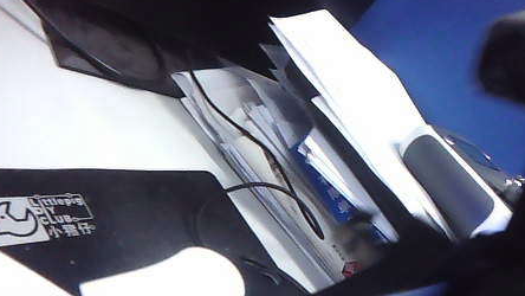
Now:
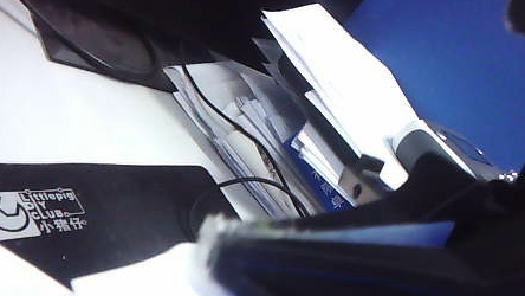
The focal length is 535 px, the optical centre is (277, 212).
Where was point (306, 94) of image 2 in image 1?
[313, 99]
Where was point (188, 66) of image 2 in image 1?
[196, 72]
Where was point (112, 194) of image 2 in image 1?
[120, 199]
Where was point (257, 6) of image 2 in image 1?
[264, 12]
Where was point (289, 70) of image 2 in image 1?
[296, 76]
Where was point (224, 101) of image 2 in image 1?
[231, 106]
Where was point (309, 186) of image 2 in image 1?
[315, 190]
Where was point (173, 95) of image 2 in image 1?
[180, 100]
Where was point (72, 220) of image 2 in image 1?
[81, 225]
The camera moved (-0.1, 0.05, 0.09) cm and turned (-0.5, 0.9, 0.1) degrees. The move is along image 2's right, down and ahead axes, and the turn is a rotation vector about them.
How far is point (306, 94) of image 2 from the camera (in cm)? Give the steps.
In image 1: (313, 99)
Lens distortion: small
Corrected for the turn = (313, 99) rotated by (0.5, -0.9, -0.1) degrees = (304, 94)
Parallax in x = 304 - 306 = -2 px, too small to triangulate
Depth by eye ≈ 47.4 cm
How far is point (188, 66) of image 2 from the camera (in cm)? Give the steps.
In image 1: (196, 72)
Lens distortion: small
Corrected for the turn = (196, 72) rotated by (0.5, -0.9, -0.1) degrees = (187, 67)
Parallax in x = 187 - 188 = -1 px, too small to triangulate
Depth by eye ≈ 57.3 cm
